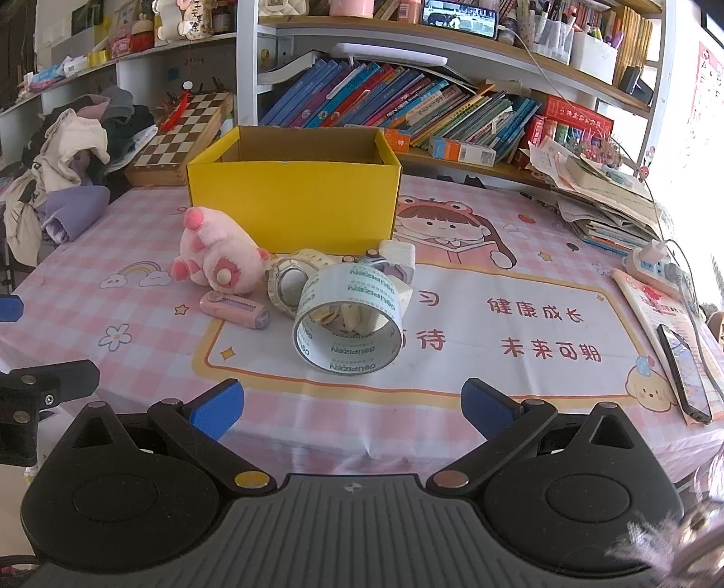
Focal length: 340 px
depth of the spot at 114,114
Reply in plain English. It's about 52.1 cm away.
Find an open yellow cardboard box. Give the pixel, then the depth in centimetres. 294,206, 36.0 cm
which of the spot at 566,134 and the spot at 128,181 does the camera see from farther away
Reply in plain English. My answer is the spot at 566,134.
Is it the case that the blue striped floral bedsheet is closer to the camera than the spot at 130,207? I can't answer that: there isn't a blue striped floral bedsheet in the photo.
